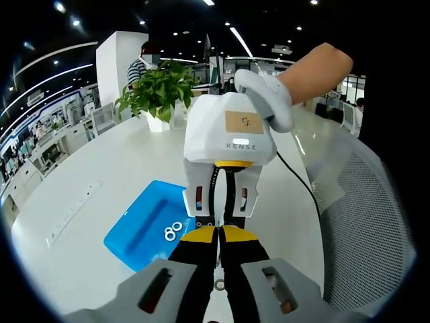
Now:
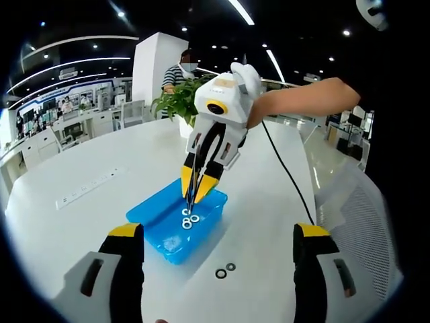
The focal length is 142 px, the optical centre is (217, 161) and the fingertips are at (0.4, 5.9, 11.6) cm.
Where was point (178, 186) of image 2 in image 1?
[154, 191]
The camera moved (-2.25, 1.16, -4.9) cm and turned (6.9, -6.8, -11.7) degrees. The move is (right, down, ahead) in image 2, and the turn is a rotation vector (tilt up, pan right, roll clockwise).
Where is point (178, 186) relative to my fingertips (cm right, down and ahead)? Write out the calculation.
In image 1: (154, 191)
Lens distortion: too large to triangulate
Depth by eye ≈ 31.2 cm
Right of the camera ≈ -9.0 cm
Down from the camera ≈ 5.7 cm
From the fingertips = (right, down, depth) − fingertips = (-9.0, 5.7, 31.2) − (0.4, 5.9, 11.6) = (-9.4, -0.2, 19.6) cm
Would closing now pinch that exact spot? no
